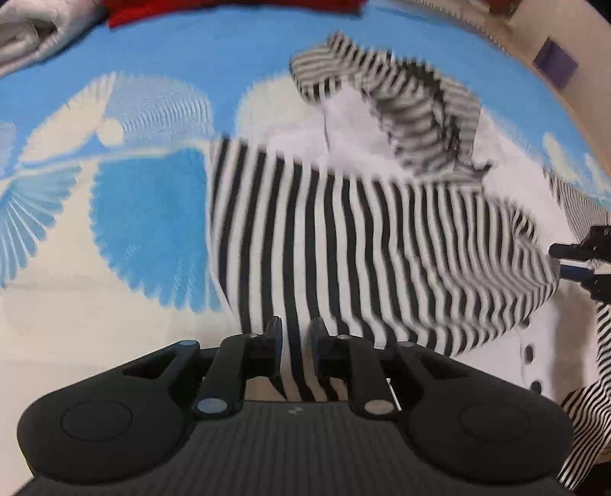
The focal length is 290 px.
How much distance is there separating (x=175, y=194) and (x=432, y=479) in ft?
0.822

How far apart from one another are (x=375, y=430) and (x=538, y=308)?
31.3cm

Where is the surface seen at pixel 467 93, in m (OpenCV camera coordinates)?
(0.220, -0.208, 0.278)

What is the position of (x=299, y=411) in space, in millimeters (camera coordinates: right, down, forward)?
(0, 36, 59)

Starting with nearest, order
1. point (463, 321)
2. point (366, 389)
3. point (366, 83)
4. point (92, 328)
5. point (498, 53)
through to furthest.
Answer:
point (366, 389) < point (92, 328) < point (463, 321) < point (366, 83) < point (498, 53)

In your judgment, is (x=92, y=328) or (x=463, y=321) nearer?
(x=92, y=328)

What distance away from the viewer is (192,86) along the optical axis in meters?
0.290

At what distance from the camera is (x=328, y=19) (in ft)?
1.452

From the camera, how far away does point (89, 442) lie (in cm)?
3.7

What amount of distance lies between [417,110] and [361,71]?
0.303 feet

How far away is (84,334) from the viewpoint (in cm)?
16.9

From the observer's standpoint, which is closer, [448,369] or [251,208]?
[448,369]

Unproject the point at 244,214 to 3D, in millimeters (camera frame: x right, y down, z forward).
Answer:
(-42, -31, 224)

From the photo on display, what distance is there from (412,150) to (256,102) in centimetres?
18.2

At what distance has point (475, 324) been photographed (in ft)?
0.698

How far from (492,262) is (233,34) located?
49.6 cm

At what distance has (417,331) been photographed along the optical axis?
0.205 metres

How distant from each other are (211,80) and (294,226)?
0.235 meters

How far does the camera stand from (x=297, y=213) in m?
0.230

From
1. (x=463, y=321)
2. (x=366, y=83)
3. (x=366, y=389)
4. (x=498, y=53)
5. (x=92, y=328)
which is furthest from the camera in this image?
(x=498, y=53)

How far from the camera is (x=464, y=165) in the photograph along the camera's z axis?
0.293 m

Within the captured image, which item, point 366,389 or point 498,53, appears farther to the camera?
point 498,53

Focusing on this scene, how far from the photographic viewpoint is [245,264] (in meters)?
0.208
